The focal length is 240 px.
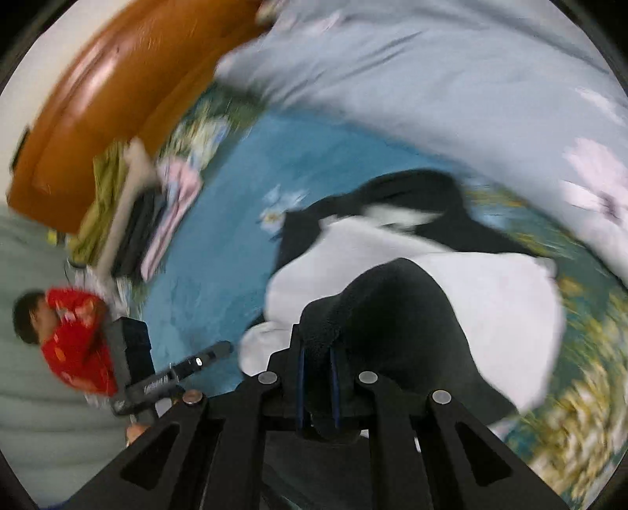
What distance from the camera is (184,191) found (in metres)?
0.519

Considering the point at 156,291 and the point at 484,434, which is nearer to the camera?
the point at 484,434

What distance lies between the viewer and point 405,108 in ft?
1.037

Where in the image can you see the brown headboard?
(110, 102)

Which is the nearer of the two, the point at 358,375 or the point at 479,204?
the point at 358,375

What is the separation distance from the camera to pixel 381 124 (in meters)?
0.354

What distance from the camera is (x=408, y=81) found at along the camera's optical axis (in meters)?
0.310

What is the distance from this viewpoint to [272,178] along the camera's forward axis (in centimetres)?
43.8

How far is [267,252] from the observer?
0.402 m

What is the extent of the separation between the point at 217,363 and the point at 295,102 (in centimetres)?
55.8

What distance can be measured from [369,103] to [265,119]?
0.273m

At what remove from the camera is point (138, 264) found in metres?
0.539

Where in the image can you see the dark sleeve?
(397,309)

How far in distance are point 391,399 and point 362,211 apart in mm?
291

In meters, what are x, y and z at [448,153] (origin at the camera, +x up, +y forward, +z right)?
(0.184, 0.303, 0.212)

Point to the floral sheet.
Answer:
(580, 396)

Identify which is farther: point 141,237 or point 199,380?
point 141,237

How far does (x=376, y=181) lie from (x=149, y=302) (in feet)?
2.014

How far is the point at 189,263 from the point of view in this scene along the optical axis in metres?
0.491

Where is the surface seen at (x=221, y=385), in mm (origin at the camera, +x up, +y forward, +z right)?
(-213, 388, -168)
